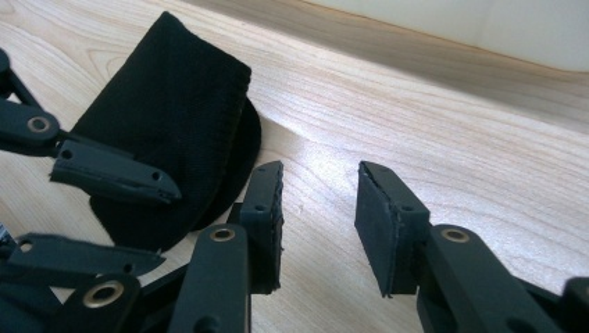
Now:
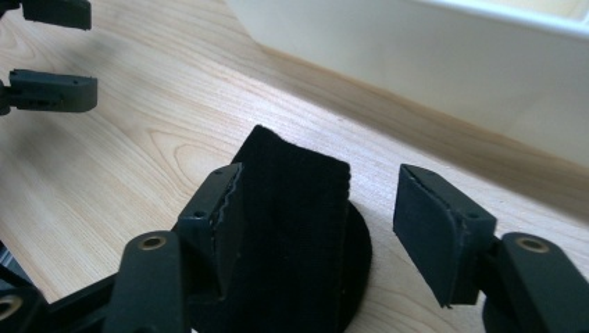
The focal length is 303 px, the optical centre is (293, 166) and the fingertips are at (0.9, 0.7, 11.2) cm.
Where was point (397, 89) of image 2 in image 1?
out of view
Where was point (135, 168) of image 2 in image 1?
[72, 81]
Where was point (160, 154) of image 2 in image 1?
[94, 67]
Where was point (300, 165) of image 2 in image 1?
[199, 57]
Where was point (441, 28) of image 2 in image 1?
out of view
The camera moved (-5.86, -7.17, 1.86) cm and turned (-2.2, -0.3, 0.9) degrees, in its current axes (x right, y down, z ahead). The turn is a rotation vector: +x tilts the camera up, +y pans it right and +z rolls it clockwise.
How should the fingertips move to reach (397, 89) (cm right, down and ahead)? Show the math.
Match in image 1: out of view, so can't triangulate
Depth by eye ≈ 15.2 cm
Right of the camera = (x − centre x) × depth / focal length = (397 − 293) × 15.2 / 303 = 5.2 cm
Down from the camera = (y − centre y) × depth / focal length = (89 − 166) × 15.2 / 303 = -3.9 cm
From the fingertips = (right, down, depth) − fingertips = (5.2, -3.9, 15.2) − (0.9, 0.7, 11.2) = (4.3, -4.6, 4.0) cm
If I closed now, would that point be between the fingertips? no
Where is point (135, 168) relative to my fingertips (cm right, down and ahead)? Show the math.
Match in image 1: (72, 81)
Lens distortion: small
With the camera's turn undone = (72, 81) rotated by (2.2, 0.3, -0.9) degrees = (71, 72)
Shift in y = 72 − 168 = -96 px
Pixels from centre = 72 − 166 = -94 px
Depth = (focal length × move down − pixels from centre × move ahead) / shift = (303 × (-7.17) − (-94) × 1.86) / (-96) = (-2172.51 − (-174.84)) / (-96) = -1997.67 / (-96) = 20.8 cm
Right of the camera ≈ -11.0 cm
Down from the camera ≈ 0.2 cm
From the fingertips = (right, down, depth) − fingertips = (-11.0, 0.2, 20.8) − (0.9, 0.7, 11.2) = (-11.9, -0.5, 9.6) cm
If I closed now, would that point be between the fingertips? no
